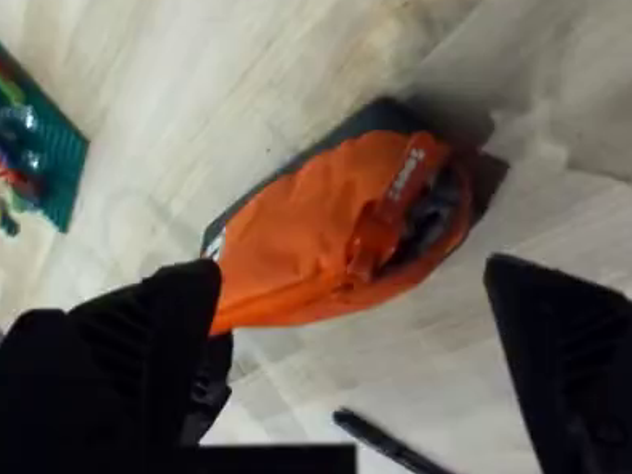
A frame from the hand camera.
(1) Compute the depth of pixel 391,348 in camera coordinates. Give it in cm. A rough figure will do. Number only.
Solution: 38
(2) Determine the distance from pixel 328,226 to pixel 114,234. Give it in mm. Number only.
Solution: 358
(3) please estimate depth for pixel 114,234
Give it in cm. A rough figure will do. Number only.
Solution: 54
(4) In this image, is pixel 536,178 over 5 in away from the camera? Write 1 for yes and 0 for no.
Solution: 1
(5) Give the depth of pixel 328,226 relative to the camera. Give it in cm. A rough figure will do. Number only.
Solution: 24
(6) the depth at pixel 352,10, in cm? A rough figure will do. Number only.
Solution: 27
